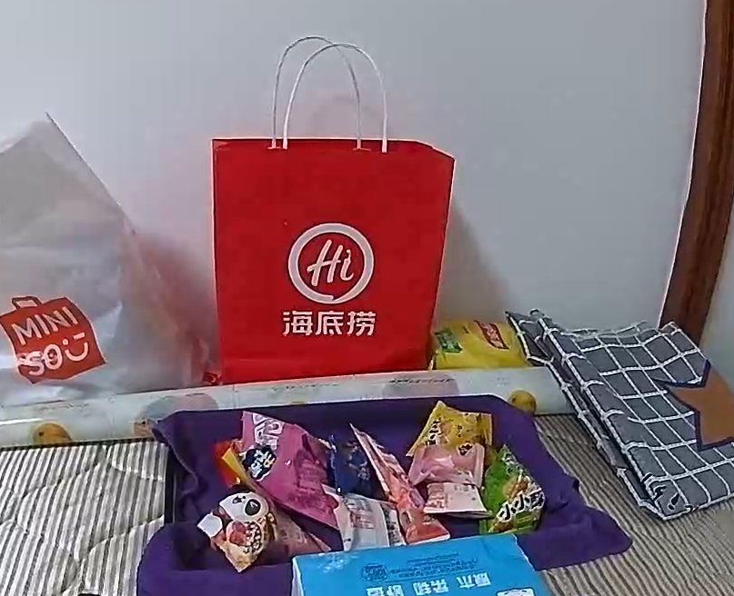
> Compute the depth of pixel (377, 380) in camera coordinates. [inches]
22.3in or so.
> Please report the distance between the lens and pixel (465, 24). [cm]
About 62.7cm.
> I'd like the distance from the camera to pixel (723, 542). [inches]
16.8in.
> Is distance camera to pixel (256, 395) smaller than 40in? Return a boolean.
True
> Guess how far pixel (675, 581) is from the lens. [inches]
Pixel (675, 581) sits about 14.9in away.
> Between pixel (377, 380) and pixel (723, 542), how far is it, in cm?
I get 39.3cm.
